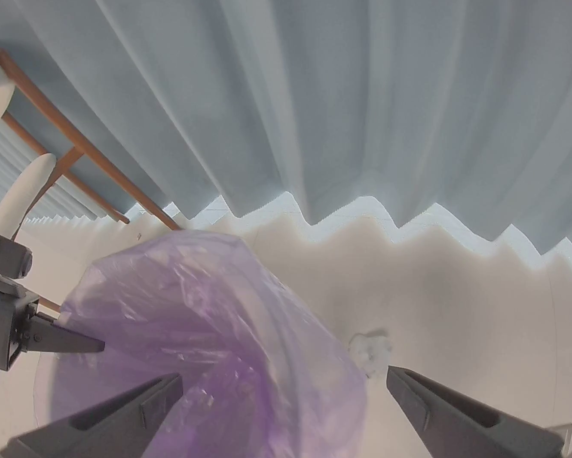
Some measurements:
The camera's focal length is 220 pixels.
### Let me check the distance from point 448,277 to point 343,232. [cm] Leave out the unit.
27.5

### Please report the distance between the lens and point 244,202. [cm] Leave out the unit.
59.0

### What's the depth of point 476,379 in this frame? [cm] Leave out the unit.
29.3

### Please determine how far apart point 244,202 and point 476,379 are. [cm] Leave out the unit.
67.9

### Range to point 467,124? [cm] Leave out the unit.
30.8

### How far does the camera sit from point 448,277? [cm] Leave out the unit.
43.0

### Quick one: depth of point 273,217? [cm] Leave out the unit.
64.2

